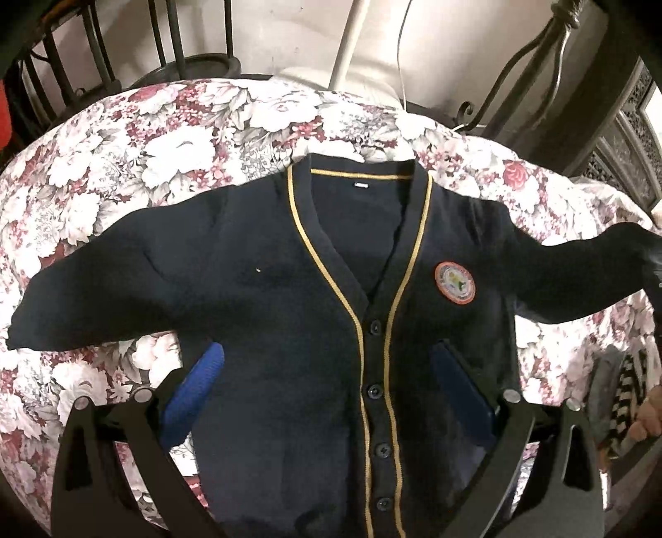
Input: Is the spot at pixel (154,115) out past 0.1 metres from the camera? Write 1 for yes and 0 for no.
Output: 1
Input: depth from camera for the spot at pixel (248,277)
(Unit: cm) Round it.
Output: 22 centimetres
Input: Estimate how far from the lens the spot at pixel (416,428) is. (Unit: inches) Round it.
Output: 7 inches
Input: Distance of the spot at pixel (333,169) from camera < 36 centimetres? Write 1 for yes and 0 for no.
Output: 1
